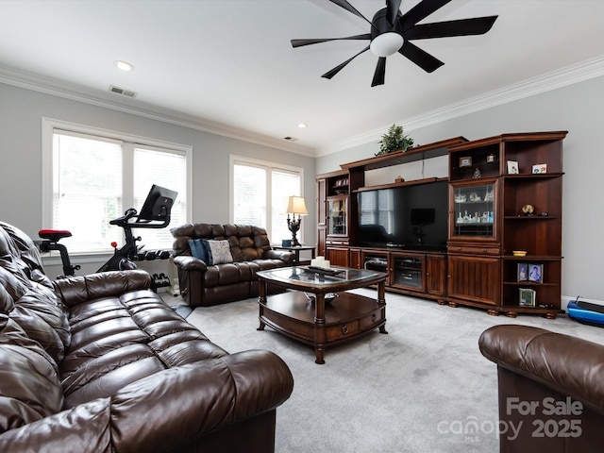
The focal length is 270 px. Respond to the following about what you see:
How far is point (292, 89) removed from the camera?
3.65 m

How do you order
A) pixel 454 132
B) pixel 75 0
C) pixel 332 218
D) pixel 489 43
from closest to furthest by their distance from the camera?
pixel 75 0 < pixel 489 43 < pixel 454 132 < pixel 332 218

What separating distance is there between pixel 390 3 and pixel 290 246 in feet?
12.9

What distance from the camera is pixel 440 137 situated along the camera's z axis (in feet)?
14.4

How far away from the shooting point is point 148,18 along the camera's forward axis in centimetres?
239

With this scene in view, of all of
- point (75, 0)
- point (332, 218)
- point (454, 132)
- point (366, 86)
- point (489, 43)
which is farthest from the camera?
point (332, 218)

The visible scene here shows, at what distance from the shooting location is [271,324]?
2.57 m

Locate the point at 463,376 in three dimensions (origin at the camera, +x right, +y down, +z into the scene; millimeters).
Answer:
(1128, 1042, 1905)

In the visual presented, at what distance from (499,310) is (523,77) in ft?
9.42

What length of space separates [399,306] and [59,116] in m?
5.07

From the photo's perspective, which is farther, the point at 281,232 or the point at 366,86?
the point at 281,232

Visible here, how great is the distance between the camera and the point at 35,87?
3.38 m

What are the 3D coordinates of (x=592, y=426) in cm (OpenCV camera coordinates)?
(93, 64, 88)

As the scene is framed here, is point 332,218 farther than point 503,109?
Yes

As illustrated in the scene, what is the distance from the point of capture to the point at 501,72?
129 inches

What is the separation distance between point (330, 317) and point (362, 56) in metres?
2.69

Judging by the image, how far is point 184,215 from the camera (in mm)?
4652

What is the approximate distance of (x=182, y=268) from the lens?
11.7ft

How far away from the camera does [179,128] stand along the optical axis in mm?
4559

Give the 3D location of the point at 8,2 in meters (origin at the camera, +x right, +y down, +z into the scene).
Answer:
(-2.37, -1.82, 2.21)

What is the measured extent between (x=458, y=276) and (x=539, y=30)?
2.70 metres

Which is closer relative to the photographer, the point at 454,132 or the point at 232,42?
the point at 232,42

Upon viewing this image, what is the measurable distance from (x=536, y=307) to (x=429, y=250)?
52.1 inches
